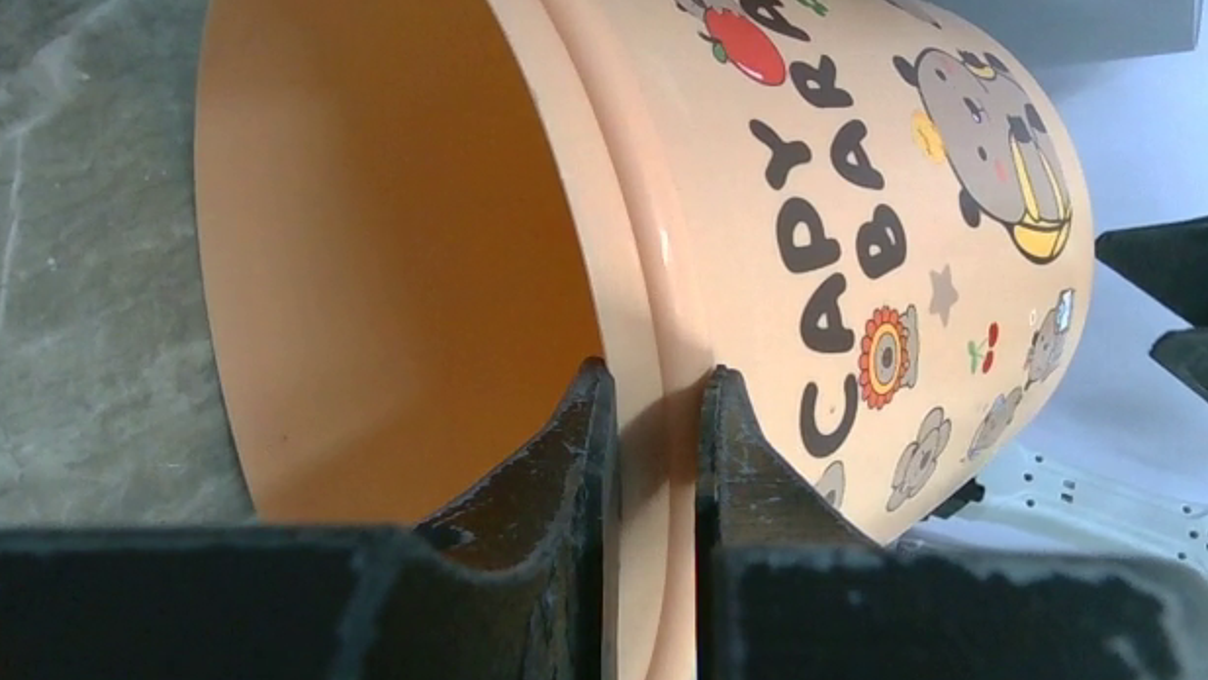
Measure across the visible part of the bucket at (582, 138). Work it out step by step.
Actual size: about 27.0 cm
Edges: (198, 197), (1004, 441)
Apparent size = sqrt((1004 - 198)^2 + (441 - 197)^2) = 842 px
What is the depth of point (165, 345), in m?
0.283
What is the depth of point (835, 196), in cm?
16.7
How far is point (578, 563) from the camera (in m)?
0.066
